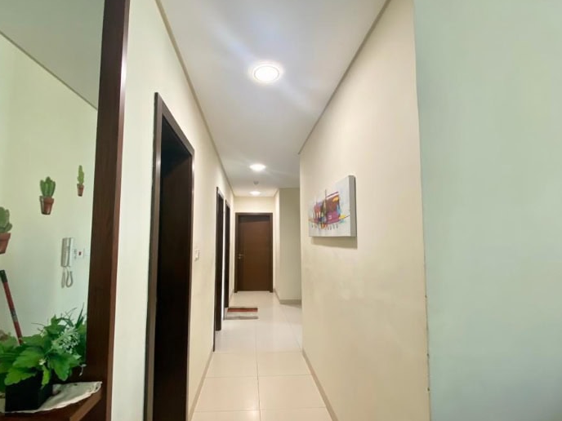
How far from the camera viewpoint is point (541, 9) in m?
1.21

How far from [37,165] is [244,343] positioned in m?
3.31

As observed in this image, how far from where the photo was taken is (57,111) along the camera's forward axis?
99cm

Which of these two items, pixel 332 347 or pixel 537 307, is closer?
pixel 537 307

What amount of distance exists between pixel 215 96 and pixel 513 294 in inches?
84.1

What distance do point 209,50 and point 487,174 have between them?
154 centimetres

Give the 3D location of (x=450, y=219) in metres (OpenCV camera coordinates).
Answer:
(0.64, 0.03, 1.07)

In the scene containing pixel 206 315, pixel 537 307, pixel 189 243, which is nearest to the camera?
pixel 537 307

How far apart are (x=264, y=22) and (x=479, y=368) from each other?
1.79 m

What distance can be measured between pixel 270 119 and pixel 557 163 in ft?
6.44

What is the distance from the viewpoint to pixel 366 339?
151cm

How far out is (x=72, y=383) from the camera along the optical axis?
717 mm

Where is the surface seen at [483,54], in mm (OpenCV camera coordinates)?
(807, -628, 1154)

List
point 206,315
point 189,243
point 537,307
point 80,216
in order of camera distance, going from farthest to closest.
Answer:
point 206,315 → point 189,243 → point 537,307 → point 80,216

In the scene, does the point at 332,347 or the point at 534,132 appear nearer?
the point at 534,132

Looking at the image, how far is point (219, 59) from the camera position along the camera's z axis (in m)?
1.68

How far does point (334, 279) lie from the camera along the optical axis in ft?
6.90

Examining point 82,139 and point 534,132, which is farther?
point 534,132

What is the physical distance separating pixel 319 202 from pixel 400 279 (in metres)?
1.30

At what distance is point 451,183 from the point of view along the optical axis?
1.09 meters

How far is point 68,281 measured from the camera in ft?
3.03

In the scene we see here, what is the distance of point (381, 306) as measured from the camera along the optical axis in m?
1.35

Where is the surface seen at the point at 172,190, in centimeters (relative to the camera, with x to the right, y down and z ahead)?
(-77, -14, 189)
